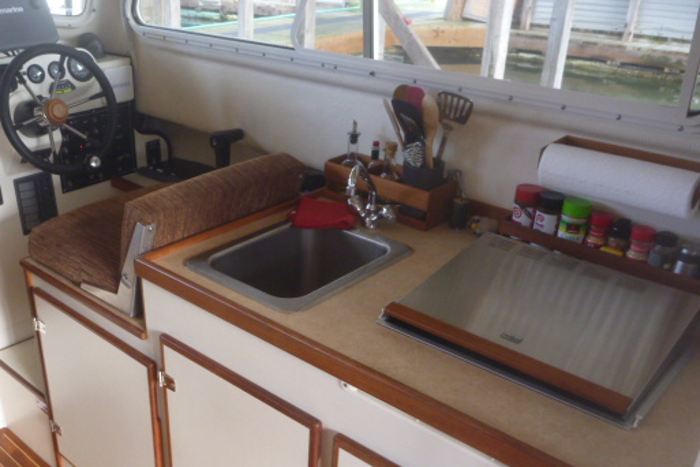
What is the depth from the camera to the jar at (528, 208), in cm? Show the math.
Edge pixels: (532, 184), (520, 225)
Real span across the view: about 9.3 cm
Span in the image = sqrt((532 - 520)^2 + (225 - 184)^2) = 43 px
Focal length: about 710 px
Distance = focal length * real span / span in the image = 710 * 9.3 / 43 = 153.6 cm
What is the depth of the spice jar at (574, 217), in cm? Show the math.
Edge pixels: (580, 198), (569, 240)
Real span across the view: about 9.3 cm
Span in the image = sqrt((580 - 569)^2 + (240 - 198)^2) = 43 px
Distance = focal length * real span / span in the image = 710 * 9.3 / 43 = 153.6 cm
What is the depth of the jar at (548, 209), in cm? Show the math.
Edge pixels: (554, 191), (544, 233)
Real span across the view: about 9.1 cm
Span in the image = sqrt((554 - 544)^2 + (233 - 191)^2) = 43 px
Distance = focal length * real span / span in the image = 710 * 9.1 / 43 = 150.3 cm
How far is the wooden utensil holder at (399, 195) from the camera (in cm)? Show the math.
Edge pixels: (322, 170), (451, 206)
Real span across the view: about 31.4 cm
Span in the image = sqrt((451 - 322)^2 + (206 - 170)^2) = 134 px
Distance = focal length * real span / span in the image = 710 * 31.4 / 134 = 166.4 cm
